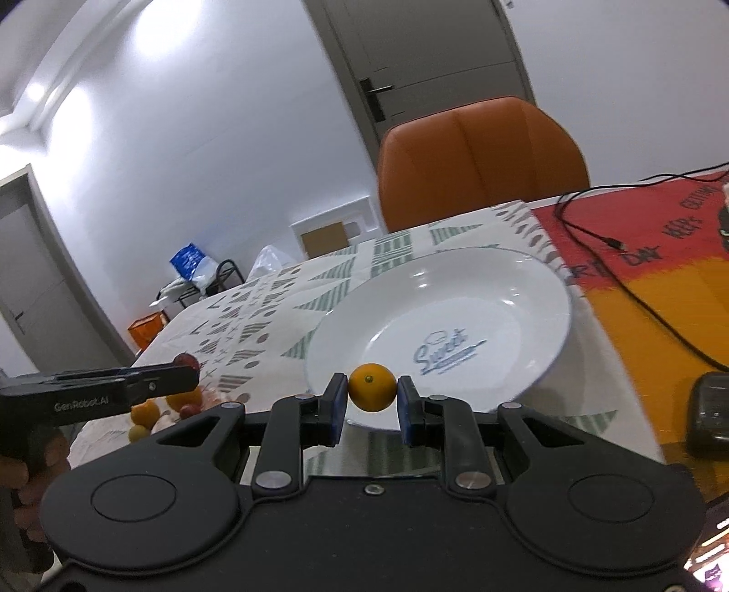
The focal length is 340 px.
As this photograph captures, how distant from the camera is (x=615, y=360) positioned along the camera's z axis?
17.2 centimetres

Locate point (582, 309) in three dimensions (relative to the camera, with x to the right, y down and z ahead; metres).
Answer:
(0.151, 0.007, 0.215)

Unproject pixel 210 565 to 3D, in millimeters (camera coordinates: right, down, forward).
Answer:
(-24, 38, 33)

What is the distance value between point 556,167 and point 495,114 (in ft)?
0.60

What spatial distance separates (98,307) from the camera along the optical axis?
81.43 inches

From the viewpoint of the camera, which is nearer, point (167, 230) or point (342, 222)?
point (342, 222)

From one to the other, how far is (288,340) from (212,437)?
0.30 m

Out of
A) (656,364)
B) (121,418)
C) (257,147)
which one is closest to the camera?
(656,364)

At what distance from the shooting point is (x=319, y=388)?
0.740 ft

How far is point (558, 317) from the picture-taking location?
0.655 ft

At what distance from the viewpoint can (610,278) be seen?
0.26 metres

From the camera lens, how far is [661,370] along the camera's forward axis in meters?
0.16

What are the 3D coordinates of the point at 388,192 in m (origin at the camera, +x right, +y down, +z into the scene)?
(0.028, -0.220, 0.668)

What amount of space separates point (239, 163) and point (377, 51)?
922 mm

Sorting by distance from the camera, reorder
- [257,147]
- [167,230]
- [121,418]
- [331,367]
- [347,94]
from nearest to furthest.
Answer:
1. [331,367]
2. [121,418]
3. [347,94]
4. [257,147]
5. [167,230]

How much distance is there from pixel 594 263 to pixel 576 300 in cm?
9.9

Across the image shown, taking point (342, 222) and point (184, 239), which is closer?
point (342, 222)

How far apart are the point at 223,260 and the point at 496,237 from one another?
75.44 inches

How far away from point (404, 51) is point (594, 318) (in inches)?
62.42

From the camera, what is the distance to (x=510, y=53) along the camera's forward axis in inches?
47.24

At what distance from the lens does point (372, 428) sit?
0.584ft

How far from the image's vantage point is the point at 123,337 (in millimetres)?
2275

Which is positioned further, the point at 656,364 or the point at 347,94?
the point at 347,94
